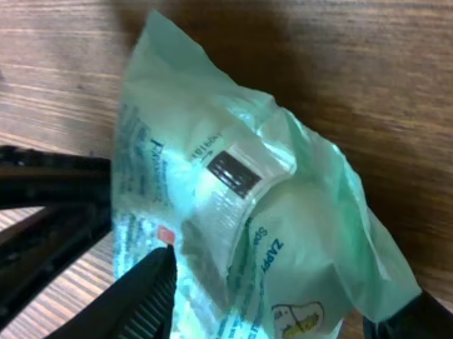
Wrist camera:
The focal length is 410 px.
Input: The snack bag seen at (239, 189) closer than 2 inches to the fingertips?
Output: yes
